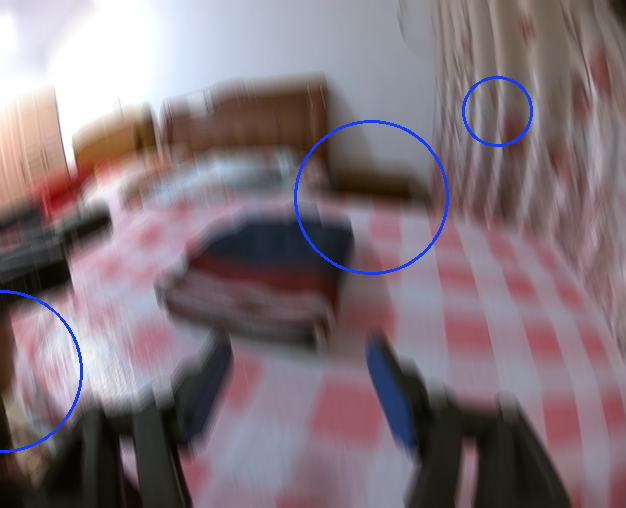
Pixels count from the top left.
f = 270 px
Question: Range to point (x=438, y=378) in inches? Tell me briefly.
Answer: 8.3 inches or so.

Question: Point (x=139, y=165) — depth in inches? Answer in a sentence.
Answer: The camera is 49.6 inches from point (x=139, y=165).

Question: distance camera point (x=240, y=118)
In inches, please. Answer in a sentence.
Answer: Point (x=240, y=118) sits about 71.2 inches away.

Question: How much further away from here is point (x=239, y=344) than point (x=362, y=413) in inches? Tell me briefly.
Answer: By about 2.6 inches.

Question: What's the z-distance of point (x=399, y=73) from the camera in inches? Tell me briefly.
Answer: Roughly 56.1 inches from the viewpoint.

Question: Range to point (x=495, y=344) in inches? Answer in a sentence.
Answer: It's roughly 9.3 inches from the lens.

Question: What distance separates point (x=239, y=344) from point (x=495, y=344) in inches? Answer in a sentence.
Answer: I'd say 11.0 inches.

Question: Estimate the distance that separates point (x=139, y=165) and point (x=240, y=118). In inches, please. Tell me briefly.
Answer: Roughly 34.6 inches in a straight line.

